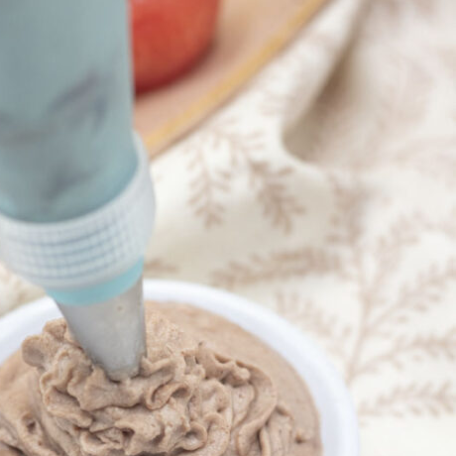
> Camera-to-metal piping tip seen at (x=112, y=331) range, in centimetres? Answer in JSON.
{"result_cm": 23.0}
> How far is the spot at pixel (x=162, y=262) to the metal piping tip seen at (x=112, y=331), in centimetres? Answer in JSON.
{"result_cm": 11.0}
> What's the front-to-back distance from the spot at pixel (x=206, y=371) to the spot at pixel (x=162, y=262), relative to the camera, in centimetres? Answer in JSON.
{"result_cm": 6.8}
> What's the z-distance of the spot at pixel (x=316, y=42) from the camera, in centimetres? Answer in JSON.
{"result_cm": 35.9}
